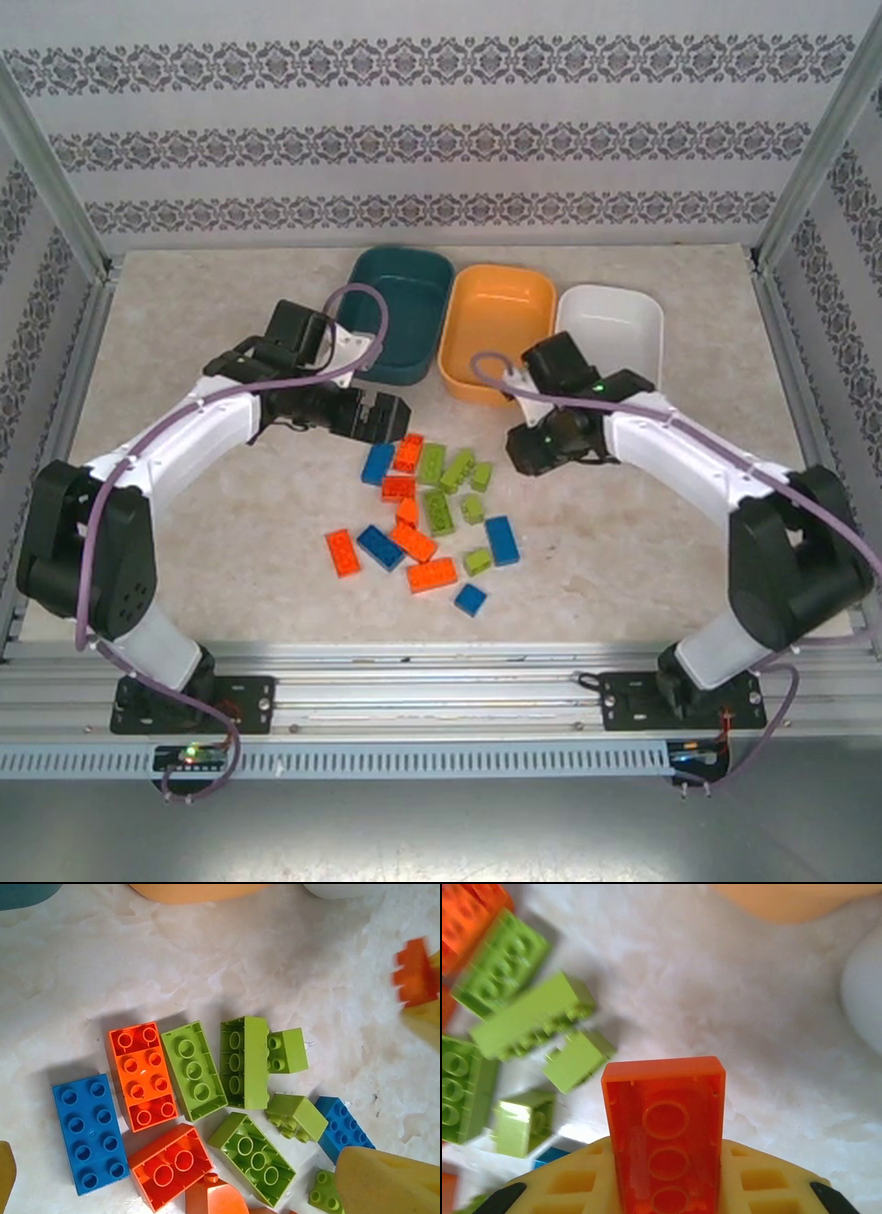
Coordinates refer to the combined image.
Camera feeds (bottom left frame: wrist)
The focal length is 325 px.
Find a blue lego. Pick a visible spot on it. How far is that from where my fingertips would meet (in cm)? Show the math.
Where the fingertips would meet: at (175, 1160), depth: about 9.4 cm
Blue lego: at (90, 1135), depth: about 18.5 cm
Forward = object depth - fingertip depth = 18.5 - 9.4 = 9.1 cm
Right of the fingertips: about -4.8 cm
Down from the fingertips: about 1.9 cm
Distance = sqrt(forward^2 + right^2 + down^2) = sqrt(9.1^2 + (-4.8)^2 + 1.9^2) = 10.5 cm
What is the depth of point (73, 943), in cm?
21.0
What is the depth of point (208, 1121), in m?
0.238
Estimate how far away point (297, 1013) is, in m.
0.283
